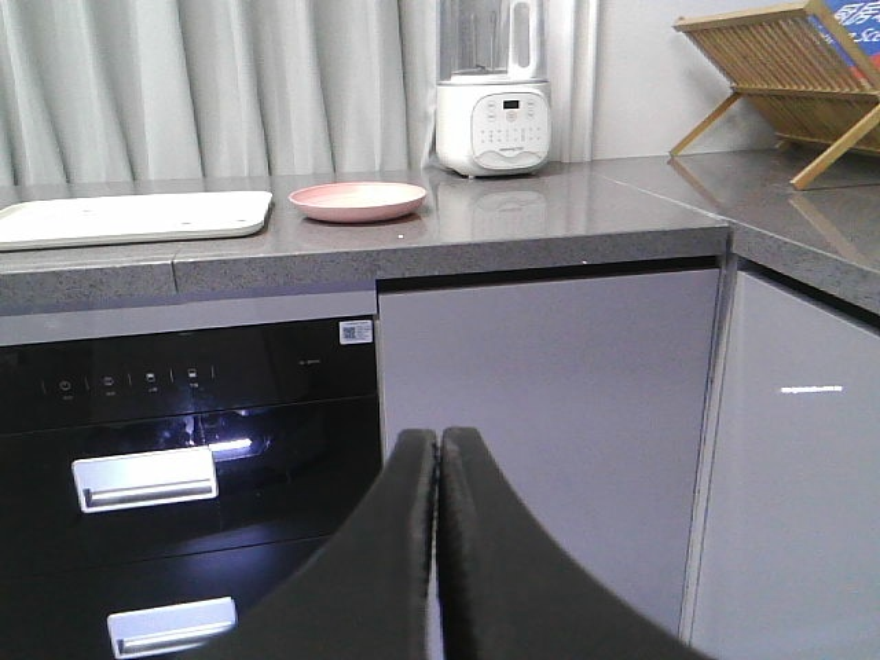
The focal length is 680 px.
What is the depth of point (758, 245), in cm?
82.5
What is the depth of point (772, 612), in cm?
87.6
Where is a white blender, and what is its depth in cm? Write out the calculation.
Position in the image: (492, 88)
Opposite edges: (437, 88), (549, 88)
Span in the image = 549 - 437 = 112 px
True span ~ 20.2 cm
Depth = focal length * true span / span in the image = 680 * 20.2 / 112 = 122.6 cm
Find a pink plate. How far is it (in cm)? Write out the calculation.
Position in the image: (365, 206)
Opposite edges: (292, 202), (422, 202)
Span in the image = 422 - 292 = 130 px
True span ~ 18.2 cm
Depth = focal length * true span / span in the image = 680 * 18.2 / 130 = 95.2 cm
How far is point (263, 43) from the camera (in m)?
1.304
